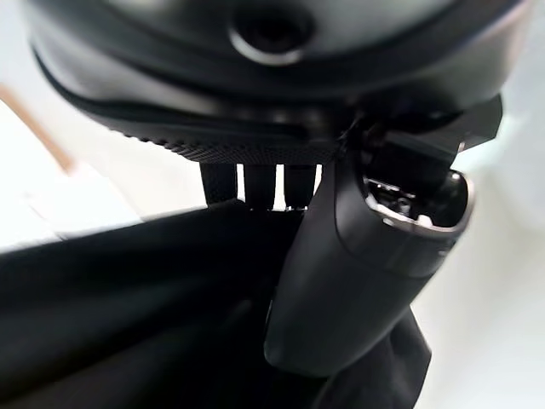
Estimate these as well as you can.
closer one (pixel (x=211, y=238), pixel (x=100, y=122)) - pixel (x=100, y=122)
closer one (pixel (x=489, y=128), pixel (x=140, y=285)) - pixel (x=489, y=128)
pixel (x=345, y=247) z distance from camera - 7.5 cm
pixel (x=346, y=161) observed depth - 7.2 cm
estimated 3D distance, pixel (x=436, y=117) to pixel (x=346, y=161) - 2.4 cm
sensor-to-pixel (x=436, y=117) distance - 6.3 cm
